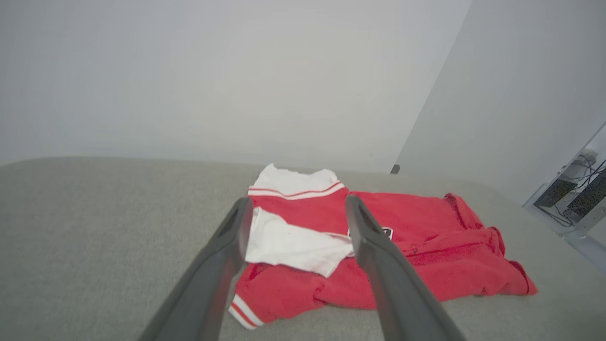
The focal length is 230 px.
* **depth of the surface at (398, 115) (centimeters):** 67.7
